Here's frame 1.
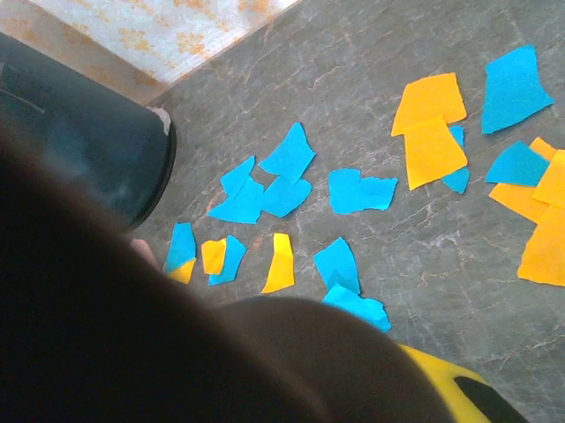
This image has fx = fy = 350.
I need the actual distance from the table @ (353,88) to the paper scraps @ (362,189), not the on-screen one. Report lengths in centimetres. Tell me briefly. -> Just about 12.3 cm.
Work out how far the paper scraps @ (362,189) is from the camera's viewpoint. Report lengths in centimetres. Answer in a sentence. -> It's about 33.6 cm away.
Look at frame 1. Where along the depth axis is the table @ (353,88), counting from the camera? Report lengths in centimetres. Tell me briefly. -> Depth: 38.0 cm.
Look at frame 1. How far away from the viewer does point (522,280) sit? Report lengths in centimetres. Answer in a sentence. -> Point (522,280) sits about 23.8 cm away.
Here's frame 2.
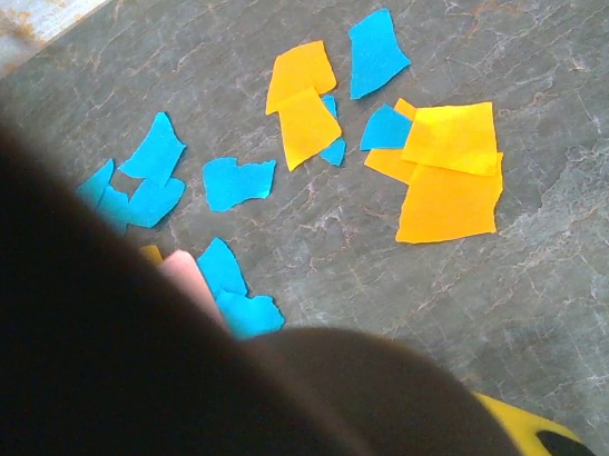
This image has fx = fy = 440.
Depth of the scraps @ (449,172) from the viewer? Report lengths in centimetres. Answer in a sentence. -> The scraps @ (449,172) sit about 28.1 cm away.
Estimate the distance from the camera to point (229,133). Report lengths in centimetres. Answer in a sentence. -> Its depth is about 38.3 cm.
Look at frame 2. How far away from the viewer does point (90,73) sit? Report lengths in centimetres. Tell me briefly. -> Roughly 51.1 cm.
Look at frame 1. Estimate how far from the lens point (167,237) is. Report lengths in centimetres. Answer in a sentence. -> It's roughly 52.2 cm from the lens.
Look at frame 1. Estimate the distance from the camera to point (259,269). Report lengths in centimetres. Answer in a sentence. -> That's 39.0 cm.
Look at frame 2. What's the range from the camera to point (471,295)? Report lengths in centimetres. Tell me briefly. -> Close to 25.8 cm.
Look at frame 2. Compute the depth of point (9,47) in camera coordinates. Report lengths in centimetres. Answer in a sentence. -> Its depth is about 58.4 cm.
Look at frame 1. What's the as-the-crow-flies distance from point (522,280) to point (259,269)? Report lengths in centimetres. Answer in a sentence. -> My estimate is 24.7 cm.
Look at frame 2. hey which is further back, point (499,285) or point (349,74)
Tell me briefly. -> Point (349,74), I'd say.
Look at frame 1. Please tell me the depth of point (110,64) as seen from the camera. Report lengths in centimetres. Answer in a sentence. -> I'd estimate 63.2 cm.
